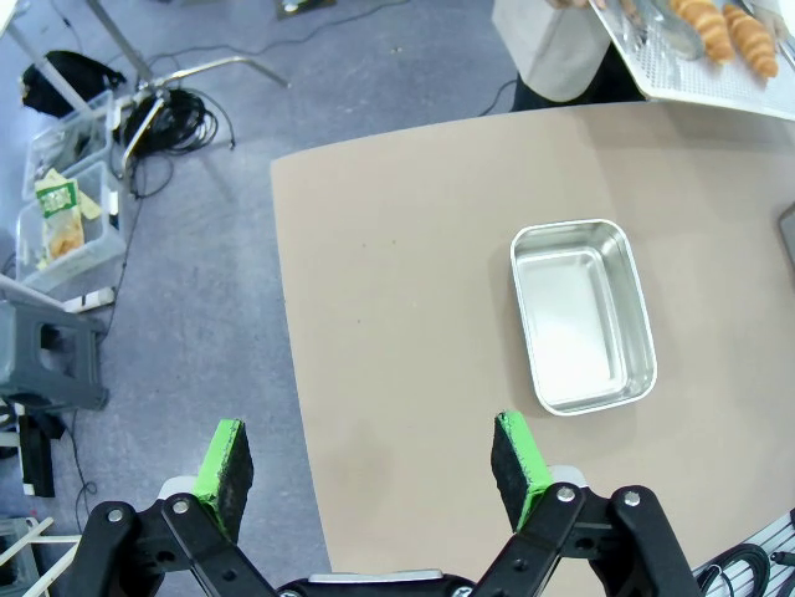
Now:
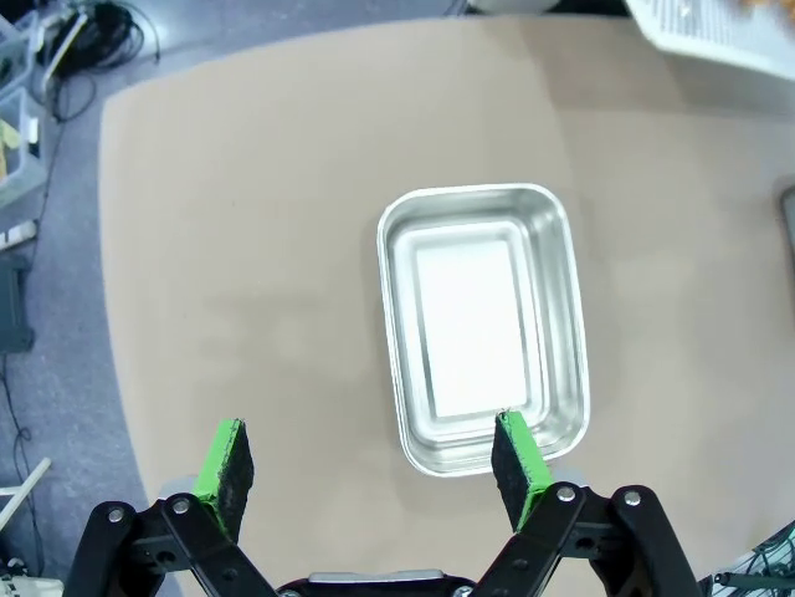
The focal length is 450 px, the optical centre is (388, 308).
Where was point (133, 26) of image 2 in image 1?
[206, 113]
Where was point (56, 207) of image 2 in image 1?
[135, 276]
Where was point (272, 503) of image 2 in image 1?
[423, 470]
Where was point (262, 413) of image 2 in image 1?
[418, 395]
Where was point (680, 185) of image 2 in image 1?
[700, 219]
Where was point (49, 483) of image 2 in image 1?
hidden
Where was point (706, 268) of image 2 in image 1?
[726, 276]
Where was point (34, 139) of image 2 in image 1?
[114, 211]
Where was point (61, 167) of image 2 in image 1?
[139, 240]
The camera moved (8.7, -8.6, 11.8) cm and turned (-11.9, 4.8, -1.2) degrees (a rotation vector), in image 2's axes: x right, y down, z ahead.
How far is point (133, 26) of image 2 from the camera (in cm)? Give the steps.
Match in image 1: (206, 113)
Lens distortion: too large to triangulate
Depth by eye ≈ 121.8 cm
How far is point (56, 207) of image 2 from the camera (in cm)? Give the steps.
Match in image 1: (135, 276)
Lens distortion: too large to triangulate
Depth by eye ≈ 119.5 cm
